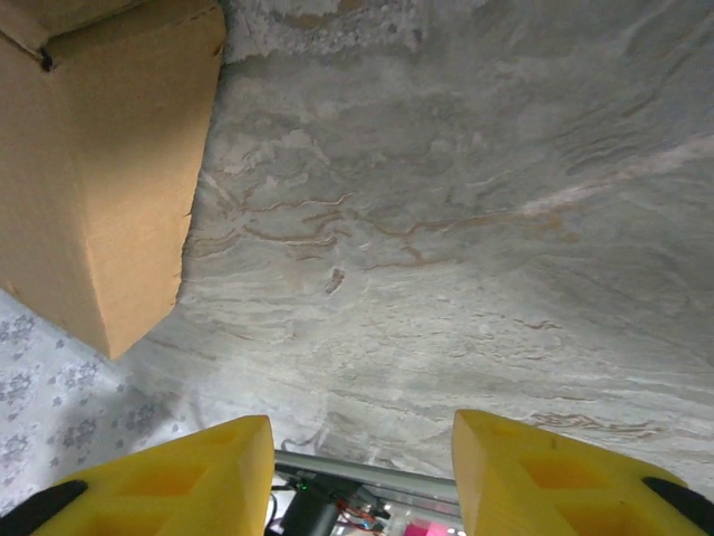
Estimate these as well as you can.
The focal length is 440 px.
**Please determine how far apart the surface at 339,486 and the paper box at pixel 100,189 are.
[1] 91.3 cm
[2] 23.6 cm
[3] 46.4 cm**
3

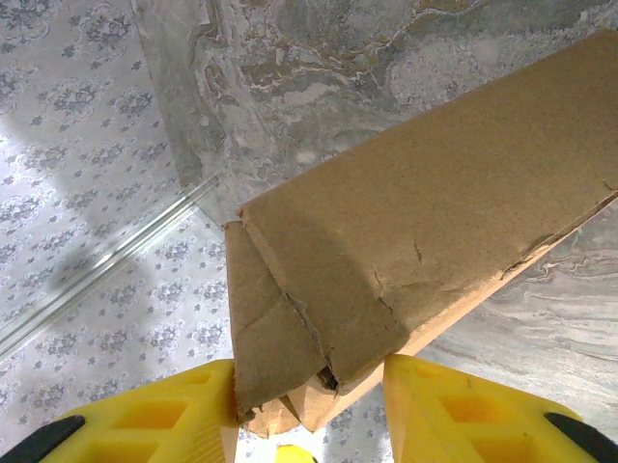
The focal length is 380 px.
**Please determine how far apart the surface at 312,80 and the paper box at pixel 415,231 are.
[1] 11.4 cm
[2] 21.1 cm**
2

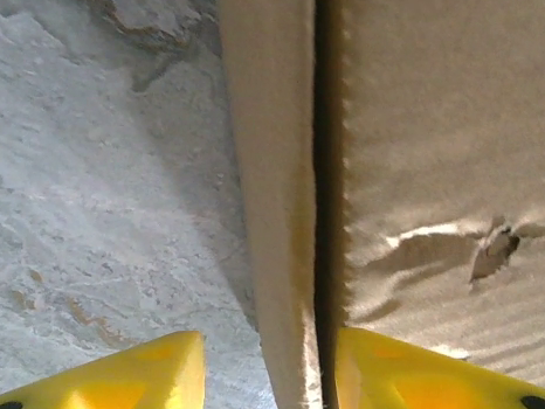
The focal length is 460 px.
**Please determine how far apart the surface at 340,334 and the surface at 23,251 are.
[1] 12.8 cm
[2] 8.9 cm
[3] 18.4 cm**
2

